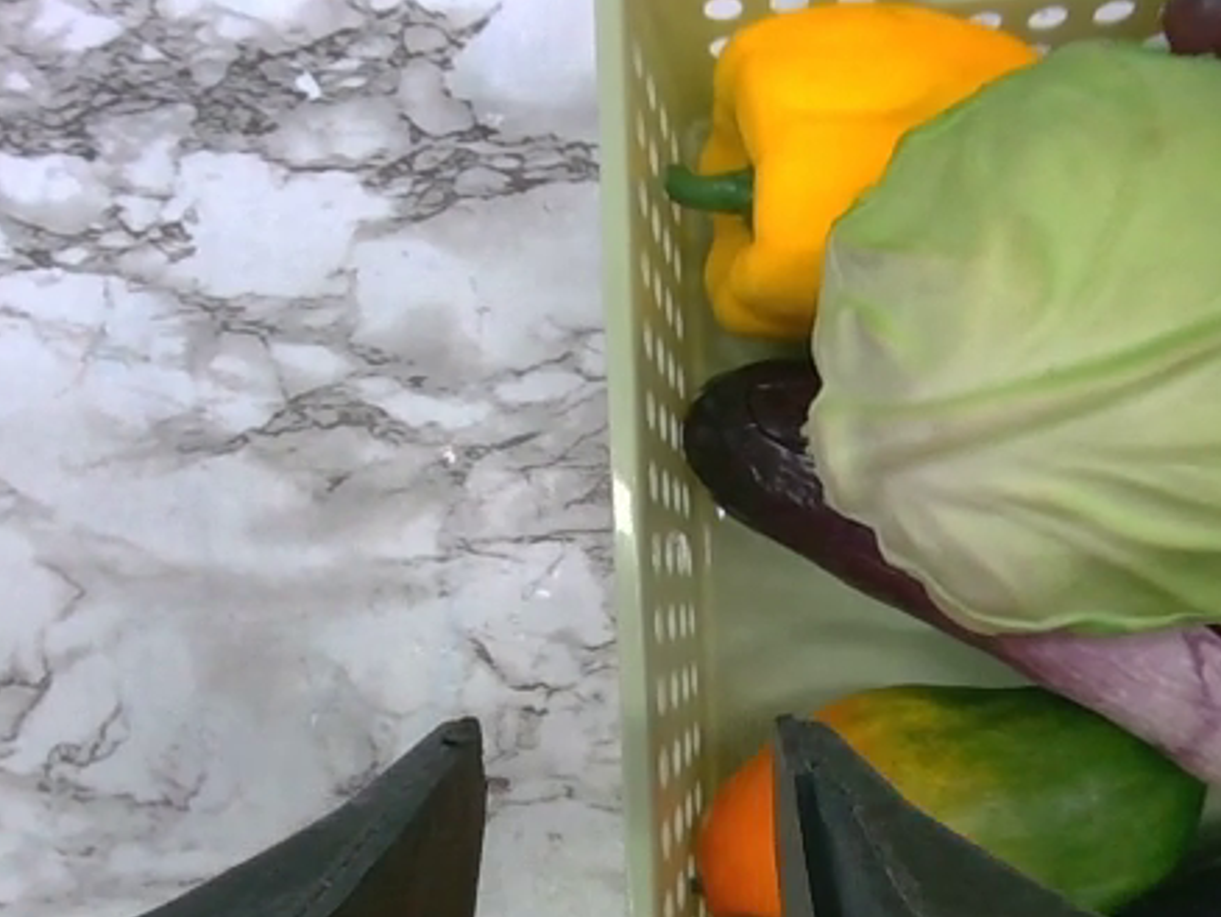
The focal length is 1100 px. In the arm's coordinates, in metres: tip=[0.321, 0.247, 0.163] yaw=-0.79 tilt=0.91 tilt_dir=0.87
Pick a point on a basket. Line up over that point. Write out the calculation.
Basket: pixel (740, 634)
Where the gripper would land: (724, 699)
Offset right in the picture ~ 0.004 m
Offset up in the picture ~ 0.017 m
Picture right, in the arm's axes = (cos(yaw), sin(yaw)) = (cos(-0.79), sin(-0.79)) = (0.704, -0.710)
Picture up, in the arm's axes = (-sin(yaw), cos(yaw)) = (0.710, 0.704)
Move = offset right * picture right + offset up * picture up = 0.004 * (0.704, -0.710) + 0.017 * (0.710, 0.704) = (0.015, 0.009) m
New position = tip + move = (0.321, 0.247) + (0.015, 0.009) = (0.336, 0.256) m
Length of the move = sqrt(0.015**2 + 0.009**2) = 0.017 m
Already lined up (within 0.02 m)? 0.017 < 0.02, so yes
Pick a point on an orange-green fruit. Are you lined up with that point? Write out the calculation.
Orange-green fruit: pixel (1080, 806)
Where the gripper would land: (724, 699)
Offset right in the picture ~ 0.080 m
Offset up in the picture ~ -0.022 m
Picture right, in the arm's axes = (cos(yaw), sin(yaw)) = (cos(-0.79), sin(-0.79)) = (0.704, -0.710)
Picture up, in the arm's axes = (-sin(yaw), cos(yaw)) = (0.710, 0.704)
Move = offset right * picture right + offset up * picture up = 0.080 * (0.704, -0.710) + (-0.022) * (0.710, 0.704) = (0.041, -0.072) m
New position = tip + move = (0.321, 0.247) + (0.041, -0.072) = (0.362, 0.175) m
Length of the move = sqrt(0.041**2 + (-0.072)**2) = 0.083 m
Lined up (within 0.02 m)? 0.083 >= 0.02, so no
